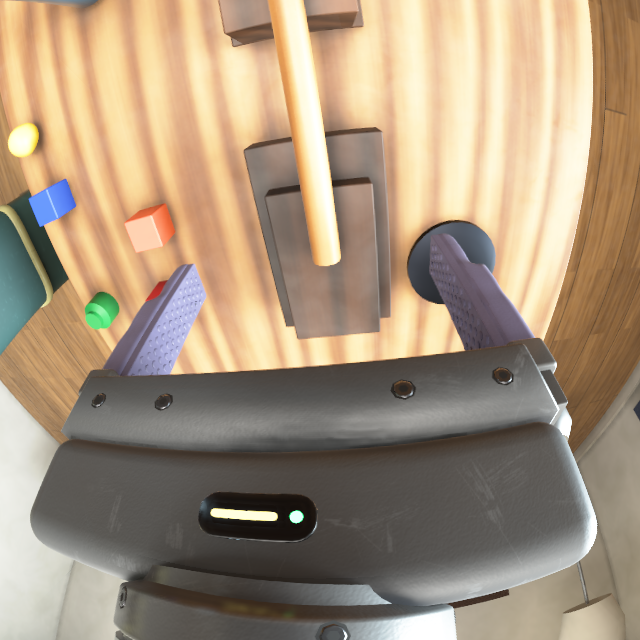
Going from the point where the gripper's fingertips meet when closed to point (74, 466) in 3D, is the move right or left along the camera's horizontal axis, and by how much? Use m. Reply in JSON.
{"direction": "left", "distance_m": 0.048}

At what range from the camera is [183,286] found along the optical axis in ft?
0.451

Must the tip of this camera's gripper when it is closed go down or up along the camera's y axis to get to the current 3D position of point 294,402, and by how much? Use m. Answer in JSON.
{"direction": "down", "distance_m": 0.041}

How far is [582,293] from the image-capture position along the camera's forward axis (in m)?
1.277

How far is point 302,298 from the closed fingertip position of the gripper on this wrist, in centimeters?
17.0

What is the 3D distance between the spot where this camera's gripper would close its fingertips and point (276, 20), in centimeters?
17.4

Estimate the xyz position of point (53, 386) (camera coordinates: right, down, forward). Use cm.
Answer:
(-200.5, 50.0, 187.3)

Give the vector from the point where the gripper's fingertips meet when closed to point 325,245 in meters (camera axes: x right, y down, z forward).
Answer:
(0.009, -0.034, 0.108)

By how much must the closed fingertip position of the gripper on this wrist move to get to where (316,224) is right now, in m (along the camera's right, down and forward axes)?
(0.001, -0.049, 0.097)

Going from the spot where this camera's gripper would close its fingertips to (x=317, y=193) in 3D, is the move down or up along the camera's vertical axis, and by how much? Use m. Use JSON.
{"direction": "up", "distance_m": 0.068}

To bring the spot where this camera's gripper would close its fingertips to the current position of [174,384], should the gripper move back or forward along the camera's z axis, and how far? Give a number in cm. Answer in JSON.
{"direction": "back", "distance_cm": 8.2}

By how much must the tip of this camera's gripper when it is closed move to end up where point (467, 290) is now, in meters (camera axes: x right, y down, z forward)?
(0.054, 0.016, -0.048)

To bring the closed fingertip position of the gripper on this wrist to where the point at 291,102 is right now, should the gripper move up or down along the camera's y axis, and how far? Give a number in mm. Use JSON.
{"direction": "up", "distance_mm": 123}

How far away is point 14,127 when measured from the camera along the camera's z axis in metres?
0.235

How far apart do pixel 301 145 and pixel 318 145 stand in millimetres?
12

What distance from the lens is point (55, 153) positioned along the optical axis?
0.881 ft

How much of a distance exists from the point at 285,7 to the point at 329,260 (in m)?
0.199

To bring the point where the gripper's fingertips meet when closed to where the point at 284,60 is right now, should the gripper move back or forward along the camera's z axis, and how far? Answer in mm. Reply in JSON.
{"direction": "forward", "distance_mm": 21}

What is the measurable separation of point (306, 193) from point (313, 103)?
0.068 metres

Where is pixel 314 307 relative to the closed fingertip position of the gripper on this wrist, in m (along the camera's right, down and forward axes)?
(-0.001, 0.013, 0.176)
